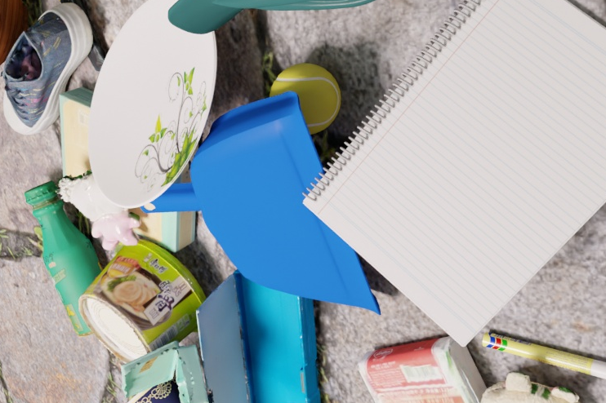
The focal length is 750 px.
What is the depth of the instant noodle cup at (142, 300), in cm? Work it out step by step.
Edges: (102, 343), (182, 263)
Physical span ≈ 13.5 cm
Apparent span = √((182 - 102)² + (343 - 263)²) = 113 px
Depth = focal length × physical span / apparent span = 750 × 13.5 / 113 = 89.6 cm
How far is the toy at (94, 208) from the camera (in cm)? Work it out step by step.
Edges: (64, 176), (132, 245)
Physical span ≈ 11.3 cm
Apparent span = √((132 - 64)² + (245 - 176)²) = 97 px
Depth = focal length × physical span / apparent span = 750 × 11.3 / 97 = 87.4 cm
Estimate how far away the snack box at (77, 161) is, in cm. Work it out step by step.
Edges: (59, 95), (186, 246)
Physical span ≈ 23.5 cm
Apparent span = √((186 - 59)² + (246 - 95)²) = 197 px
Depth = focal length × physical span / apparent span = 750 × 23.5 / 197 = 89.5 cm
